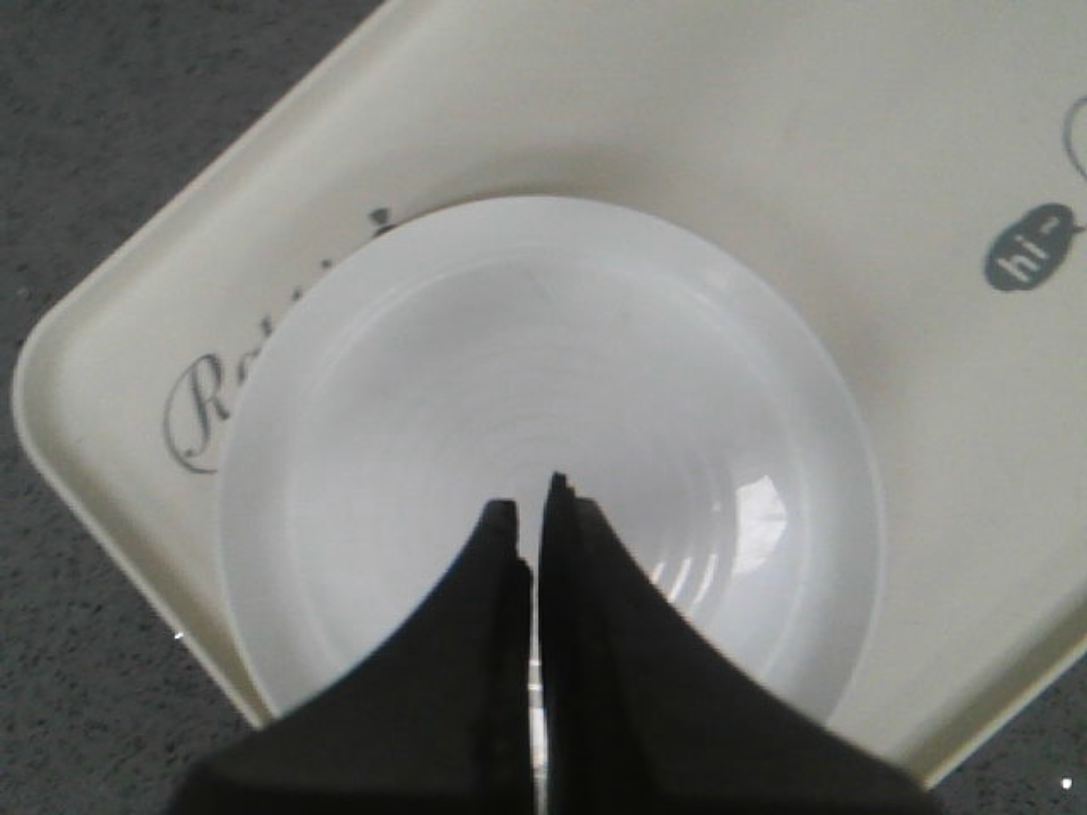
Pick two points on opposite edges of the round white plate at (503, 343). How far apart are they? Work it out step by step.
Physical size ≈ 17.8 cm
Opposite edges: (229, 451), (872, 461)
Size in pixels = √((872 − 229)² + (461 − 451)²) = 643 px
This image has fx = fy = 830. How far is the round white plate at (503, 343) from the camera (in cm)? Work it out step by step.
Depth = focal length × physical size ÷ size in pixels = 830 × 17.8 ÷ 643 = 23.0 cm
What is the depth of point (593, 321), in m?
0.247
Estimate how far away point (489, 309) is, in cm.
24.9
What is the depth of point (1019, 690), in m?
0.235
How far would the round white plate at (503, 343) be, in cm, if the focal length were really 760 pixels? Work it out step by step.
Depth = focal length × physical size ÷ size in pixels = 760 × 17.8 ÷ 643 = 21.0 cm
